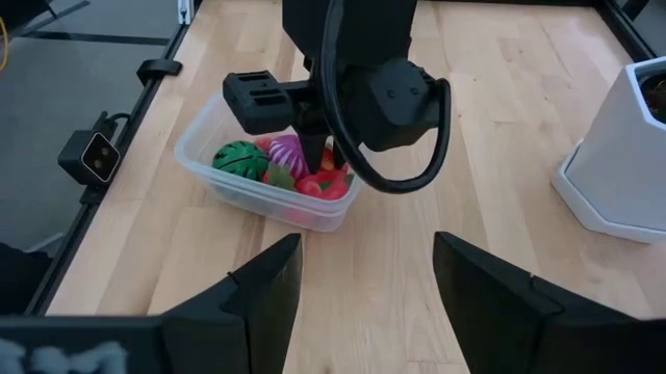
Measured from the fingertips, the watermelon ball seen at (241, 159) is 24.1 cm away.
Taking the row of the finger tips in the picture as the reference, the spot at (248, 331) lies below it.
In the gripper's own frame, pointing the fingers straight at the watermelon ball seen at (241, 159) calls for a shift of 10.0 cm left and 3.2 cm down.
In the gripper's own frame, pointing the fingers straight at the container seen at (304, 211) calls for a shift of 3.7 cm left and 6.8 cm down.
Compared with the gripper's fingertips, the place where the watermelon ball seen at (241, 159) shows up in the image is higher.
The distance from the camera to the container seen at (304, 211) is 29.8 cm.
